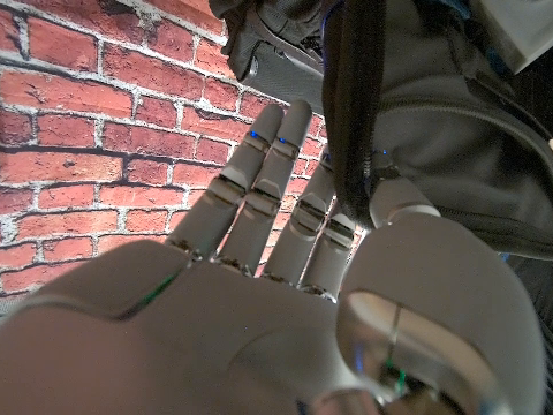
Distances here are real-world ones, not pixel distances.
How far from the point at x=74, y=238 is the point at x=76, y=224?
0.037 m
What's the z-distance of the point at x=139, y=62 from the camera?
0.557 m
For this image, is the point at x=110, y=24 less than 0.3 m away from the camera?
no
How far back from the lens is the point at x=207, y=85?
0.648 m
